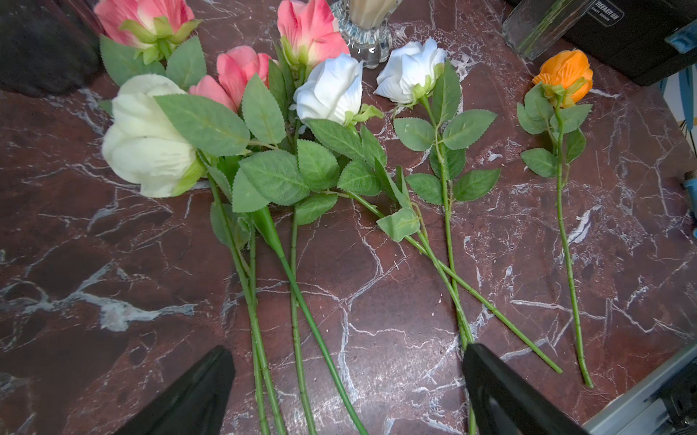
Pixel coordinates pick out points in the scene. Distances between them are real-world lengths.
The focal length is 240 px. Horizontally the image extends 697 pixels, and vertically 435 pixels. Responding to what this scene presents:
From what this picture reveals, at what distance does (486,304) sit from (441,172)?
0.149 m

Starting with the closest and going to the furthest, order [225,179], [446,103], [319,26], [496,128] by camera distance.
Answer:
1. [225,179]
2. [319,26]
3. [446,103]
4. [496,128]

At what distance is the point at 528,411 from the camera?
63 mm

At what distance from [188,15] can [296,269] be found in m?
0.266

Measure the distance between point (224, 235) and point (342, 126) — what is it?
0.147 metres

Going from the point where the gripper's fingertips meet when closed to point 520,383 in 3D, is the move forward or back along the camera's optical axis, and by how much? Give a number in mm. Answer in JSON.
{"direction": "back", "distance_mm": 24}

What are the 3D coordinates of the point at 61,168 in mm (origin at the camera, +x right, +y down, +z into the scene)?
(-244, -38, 207)

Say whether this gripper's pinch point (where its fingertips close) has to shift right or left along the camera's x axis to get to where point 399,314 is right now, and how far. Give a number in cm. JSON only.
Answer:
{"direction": "right", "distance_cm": 5.2}

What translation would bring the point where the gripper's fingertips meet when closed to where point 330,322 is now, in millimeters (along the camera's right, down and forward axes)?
(-17, 45, 137)

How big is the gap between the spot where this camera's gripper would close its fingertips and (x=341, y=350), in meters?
0.150

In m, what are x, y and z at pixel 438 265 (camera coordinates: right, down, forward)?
(0.093, 0.048, 0.253)

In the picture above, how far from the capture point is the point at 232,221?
0.733 ft

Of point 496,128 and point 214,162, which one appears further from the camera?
point 496,128

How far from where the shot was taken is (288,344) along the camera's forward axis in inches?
8.63

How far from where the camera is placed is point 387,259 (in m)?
0.260

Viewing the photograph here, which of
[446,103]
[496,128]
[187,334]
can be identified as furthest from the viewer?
[496,128]

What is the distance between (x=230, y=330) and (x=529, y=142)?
17.24 inches

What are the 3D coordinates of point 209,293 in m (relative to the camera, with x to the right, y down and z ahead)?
(-0.121, 0.063, 0.213)

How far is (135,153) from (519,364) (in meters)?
0.401

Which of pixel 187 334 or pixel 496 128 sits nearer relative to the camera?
pixel 187 334

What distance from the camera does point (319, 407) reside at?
214 millimetres

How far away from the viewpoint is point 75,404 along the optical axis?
17.7cm

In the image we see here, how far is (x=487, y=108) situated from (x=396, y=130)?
15.6cm

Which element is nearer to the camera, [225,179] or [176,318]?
[225,179]

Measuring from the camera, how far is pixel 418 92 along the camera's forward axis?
272 mm

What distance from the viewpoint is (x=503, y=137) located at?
34.4 cm

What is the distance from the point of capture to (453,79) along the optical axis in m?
0.263
